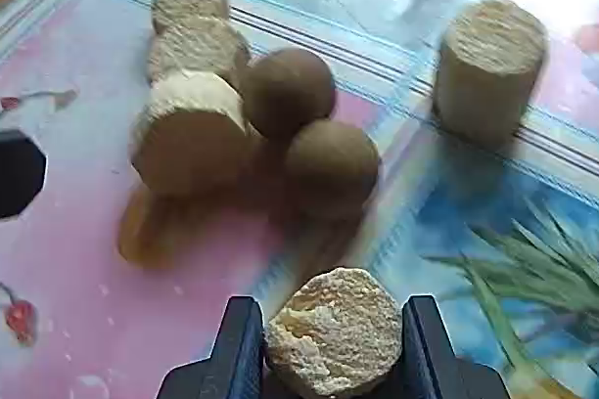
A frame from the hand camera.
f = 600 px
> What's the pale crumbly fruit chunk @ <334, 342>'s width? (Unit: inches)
~1.1 inches
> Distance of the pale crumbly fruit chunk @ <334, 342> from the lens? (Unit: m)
~0.115 meters
